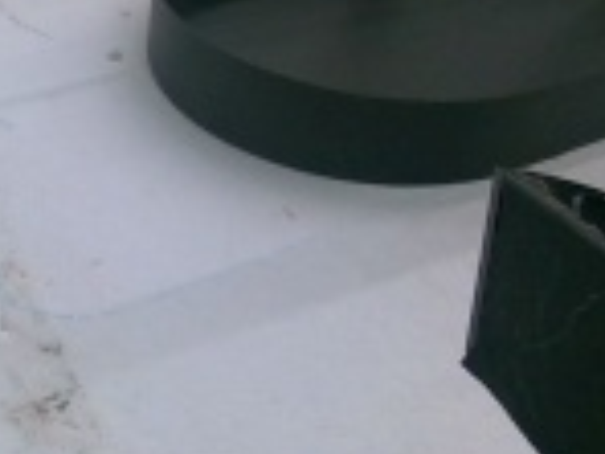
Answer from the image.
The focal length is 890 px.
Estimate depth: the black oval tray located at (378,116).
About 27.2 centimetres
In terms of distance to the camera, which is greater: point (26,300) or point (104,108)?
Point (104,108)
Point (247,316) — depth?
About 23.5 centimetres
